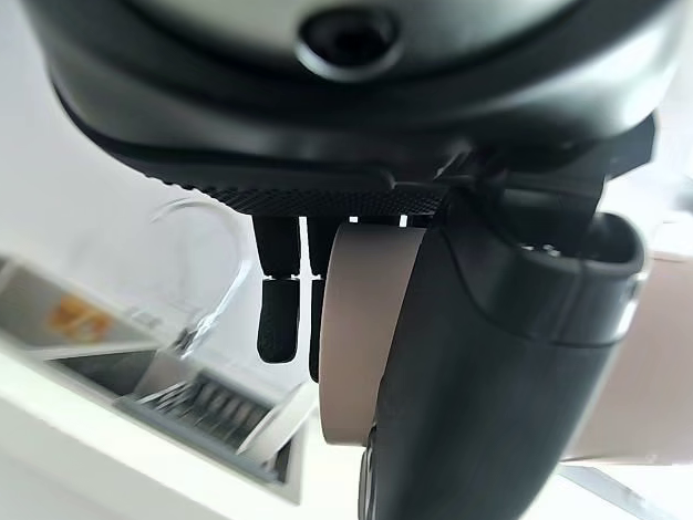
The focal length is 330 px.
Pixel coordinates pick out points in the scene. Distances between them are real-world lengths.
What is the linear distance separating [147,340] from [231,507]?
492mm

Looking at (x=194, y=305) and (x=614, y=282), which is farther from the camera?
(x=194, y=305)

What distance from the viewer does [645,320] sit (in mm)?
90

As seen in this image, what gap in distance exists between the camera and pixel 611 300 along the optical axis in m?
0.046

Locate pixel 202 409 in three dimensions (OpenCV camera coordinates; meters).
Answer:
(-0.268, 0.279, 0.620)

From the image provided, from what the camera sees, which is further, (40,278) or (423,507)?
(40,278)

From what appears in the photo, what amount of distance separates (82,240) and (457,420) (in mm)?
1011

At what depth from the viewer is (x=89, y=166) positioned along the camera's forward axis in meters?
0.857

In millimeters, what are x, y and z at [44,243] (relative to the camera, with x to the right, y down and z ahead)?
(-716, -37, 818)

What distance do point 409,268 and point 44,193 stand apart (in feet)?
3.498

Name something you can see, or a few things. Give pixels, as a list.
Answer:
- cup (361, 328)

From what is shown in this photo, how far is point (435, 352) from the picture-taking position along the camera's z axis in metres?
0.061

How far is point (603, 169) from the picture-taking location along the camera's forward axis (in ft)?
0.160

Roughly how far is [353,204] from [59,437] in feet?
1.201

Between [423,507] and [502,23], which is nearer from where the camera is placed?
[502,23]

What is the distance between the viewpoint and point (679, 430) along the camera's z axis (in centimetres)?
8.6

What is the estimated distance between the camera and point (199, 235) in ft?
2.787

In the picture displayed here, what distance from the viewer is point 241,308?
32.57 inches
